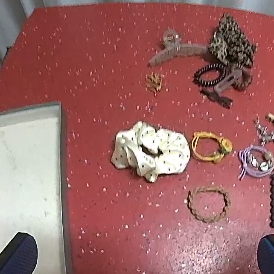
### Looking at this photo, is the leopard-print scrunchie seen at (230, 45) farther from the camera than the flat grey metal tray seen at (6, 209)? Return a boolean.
True

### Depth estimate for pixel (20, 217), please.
33.9 cm.

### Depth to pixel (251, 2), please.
57.3 cm.

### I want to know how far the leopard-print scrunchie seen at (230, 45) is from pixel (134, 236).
36.3 cm.

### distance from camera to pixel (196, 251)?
31.2 cm.

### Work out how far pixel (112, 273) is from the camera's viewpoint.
30.4 cm.

